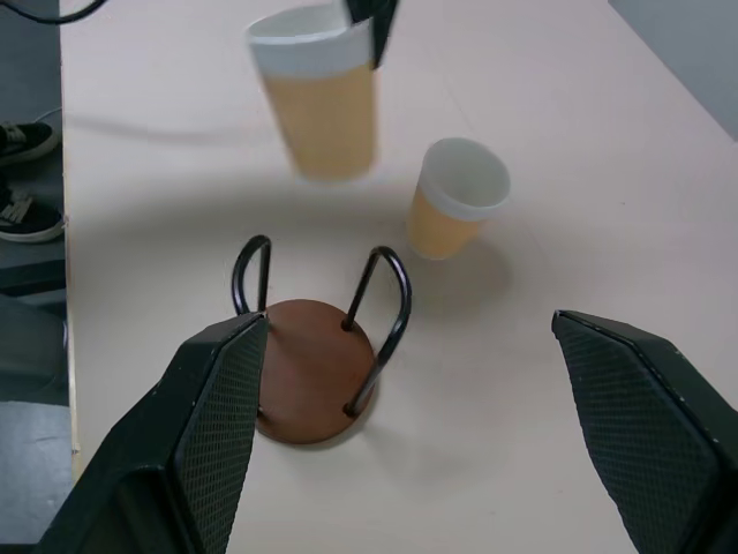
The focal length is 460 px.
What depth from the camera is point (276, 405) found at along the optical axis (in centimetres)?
30.5

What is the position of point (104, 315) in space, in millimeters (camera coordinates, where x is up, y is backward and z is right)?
(-27, -320, -184)

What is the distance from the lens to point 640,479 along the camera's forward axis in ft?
0.24

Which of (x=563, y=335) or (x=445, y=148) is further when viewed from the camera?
(x=445, y=148)

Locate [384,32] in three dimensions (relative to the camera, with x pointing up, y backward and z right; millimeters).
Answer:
(129, -238, 11)

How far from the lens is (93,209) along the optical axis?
1.178ft

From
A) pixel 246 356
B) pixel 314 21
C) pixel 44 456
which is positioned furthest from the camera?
pixel 44 456

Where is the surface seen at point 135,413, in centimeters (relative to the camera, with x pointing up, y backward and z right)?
(-1.9, -6.4, -3.2)

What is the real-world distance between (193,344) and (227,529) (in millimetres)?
31

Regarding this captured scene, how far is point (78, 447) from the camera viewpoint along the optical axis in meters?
0.28

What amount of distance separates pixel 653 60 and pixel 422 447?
0.67 m

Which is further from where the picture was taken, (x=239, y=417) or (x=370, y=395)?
(x=370, y=395)

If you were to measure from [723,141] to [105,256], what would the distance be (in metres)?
0.73

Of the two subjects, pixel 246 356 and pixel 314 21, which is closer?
pixel 246 356

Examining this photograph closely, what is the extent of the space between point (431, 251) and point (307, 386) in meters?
0.16

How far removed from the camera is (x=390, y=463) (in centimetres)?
30.7

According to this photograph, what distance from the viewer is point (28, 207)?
1052 millimetres

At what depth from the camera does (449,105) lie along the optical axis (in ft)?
1.66

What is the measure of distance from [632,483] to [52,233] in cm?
126.5

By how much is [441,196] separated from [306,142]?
0.11 m

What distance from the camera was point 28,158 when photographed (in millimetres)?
1161

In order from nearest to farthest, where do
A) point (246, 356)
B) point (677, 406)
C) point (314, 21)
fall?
point (677, 406) → point (246, 356) → point (314, 21)

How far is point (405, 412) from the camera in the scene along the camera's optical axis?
1.066ft
